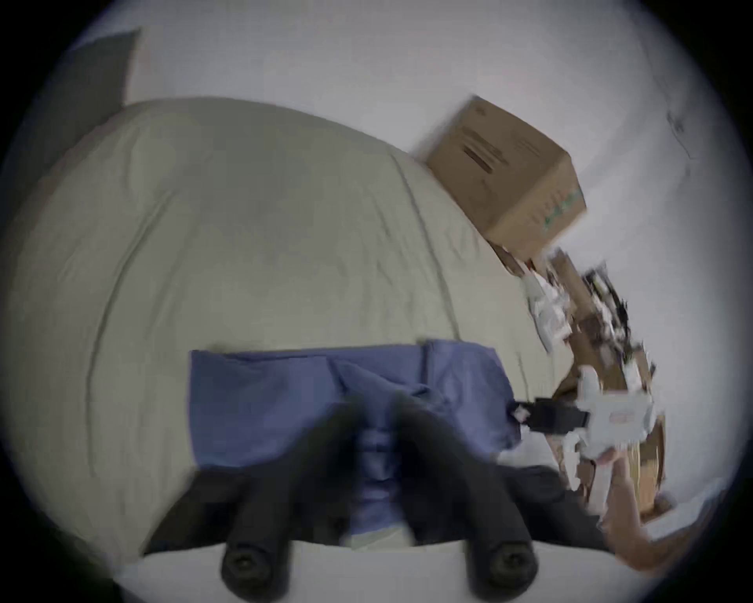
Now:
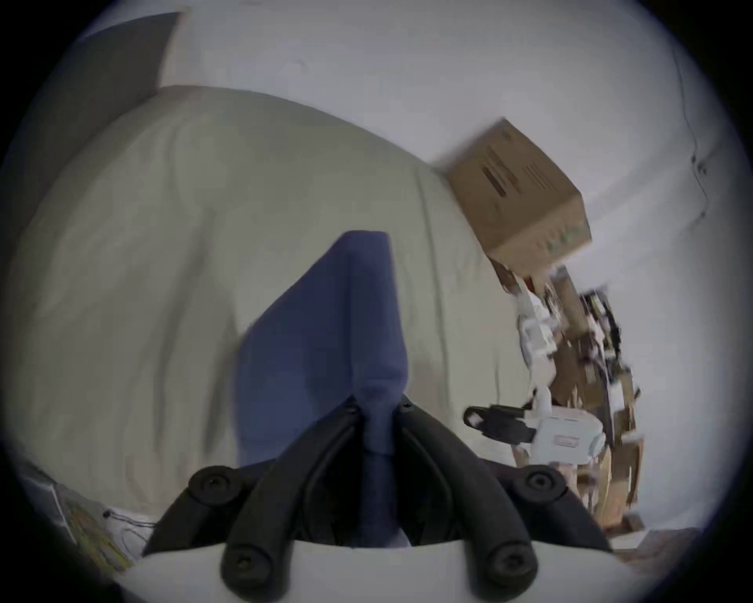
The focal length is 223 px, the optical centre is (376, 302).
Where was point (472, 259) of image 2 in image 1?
[468, 239]
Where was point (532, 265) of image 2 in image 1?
[531, 244]
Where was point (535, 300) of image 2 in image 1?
[542, 280]
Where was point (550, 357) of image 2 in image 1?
[565, 341]
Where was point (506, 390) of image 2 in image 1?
[533, 382]
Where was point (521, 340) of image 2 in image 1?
[537, 324]
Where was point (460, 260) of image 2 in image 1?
[455, 239]
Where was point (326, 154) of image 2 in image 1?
[293, 142]
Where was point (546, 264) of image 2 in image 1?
[545, 242]
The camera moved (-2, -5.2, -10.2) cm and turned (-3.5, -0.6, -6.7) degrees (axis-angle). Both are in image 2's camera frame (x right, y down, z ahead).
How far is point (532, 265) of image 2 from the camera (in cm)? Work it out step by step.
In image 1: (531, 244)
Lens distortion: too large to triangulate
Depth by eye: about 99.7 cm
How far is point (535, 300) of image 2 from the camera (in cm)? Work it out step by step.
In image 1: (542, 280)
Lens distortion: too large to triangulate
Depth by eye: about 86.1 cm
